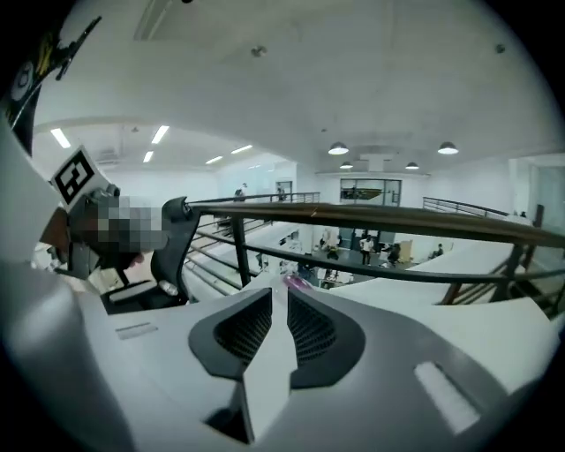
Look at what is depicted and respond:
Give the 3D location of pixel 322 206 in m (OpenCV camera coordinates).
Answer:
(0.140, -0.066, 0.450)

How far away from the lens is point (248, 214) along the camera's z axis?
0.644m

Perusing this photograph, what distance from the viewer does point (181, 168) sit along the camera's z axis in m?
5.902

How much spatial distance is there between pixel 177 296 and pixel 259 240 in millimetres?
2452

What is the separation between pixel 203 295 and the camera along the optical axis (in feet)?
4.203

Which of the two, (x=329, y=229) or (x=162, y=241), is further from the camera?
(x=329, y=229)

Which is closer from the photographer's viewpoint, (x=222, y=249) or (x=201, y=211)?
(x=201, y=211)

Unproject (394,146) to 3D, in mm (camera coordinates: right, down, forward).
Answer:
(4958, -3469, 4385)

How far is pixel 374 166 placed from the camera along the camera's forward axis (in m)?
4.939

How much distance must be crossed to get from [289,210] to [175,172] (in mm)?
8179

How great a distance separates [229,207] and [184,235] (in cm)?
41.5

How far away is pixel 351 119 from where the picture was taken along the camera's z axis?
3220 mm

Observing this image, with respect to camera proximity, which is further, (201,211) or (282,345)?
(201,211)

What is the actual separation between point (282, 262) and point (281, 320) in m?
4.219

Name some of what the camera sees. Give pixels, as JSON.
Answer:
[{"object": "eggplant", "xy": [296, 281]}]

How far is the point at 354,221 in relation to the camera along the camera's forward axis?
1.322 ft

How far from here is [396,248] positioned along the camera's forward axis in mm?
6085

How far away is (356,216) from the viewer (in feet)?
1.291
